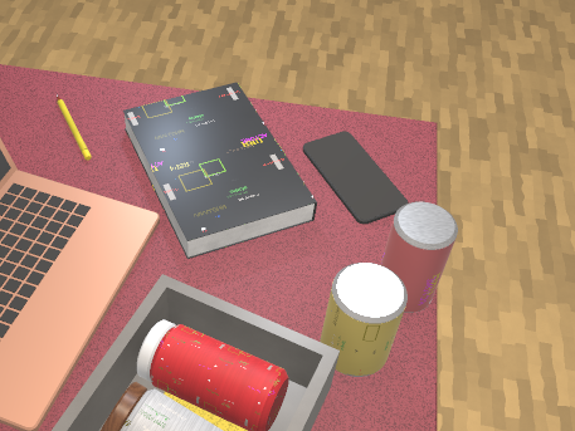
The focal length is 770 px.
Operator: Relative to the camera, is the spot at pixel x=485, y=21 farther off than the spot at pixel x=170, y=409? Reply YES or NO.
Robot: YES
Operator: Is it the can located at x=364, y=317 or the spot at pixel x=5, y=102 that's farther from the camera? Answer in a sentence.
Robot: Given the can located at x=364, y=317 and the spot at pixel x=5, y=102, the farther one from the lens is the spot at pixel x=5, y=102.
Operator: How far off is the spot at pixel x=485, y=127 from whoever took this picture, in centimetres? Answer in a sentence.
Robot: The z-distance from the camera to the spot at pixel x=485, y=127 is 205.4 centimeters.
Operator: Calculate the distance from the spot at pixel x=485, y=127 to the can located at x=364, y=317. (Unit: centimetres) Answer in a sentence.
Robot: Between the spot at pixel x=485, y=127 and the can located at x=364, y=317, the distance is 141.5 centimeters.
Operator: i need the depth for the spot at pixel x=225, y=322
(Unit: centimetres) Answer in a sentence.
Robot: The spot at pixel x=225, y=322 lies at roughly 78.9 centimeters from the camera.
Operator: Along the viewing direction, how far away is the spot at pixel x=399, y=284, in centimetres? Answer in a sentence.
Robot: From the viewpoint of this photo, the spot at pixel x=399, y=284 is 77.6 centimeters away.
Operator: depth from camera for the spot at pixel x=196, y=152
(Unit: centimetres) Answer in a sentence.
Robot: The distance from the camera to the spot at pixel x=196, y=152 comes out to 98.5 centimeters.
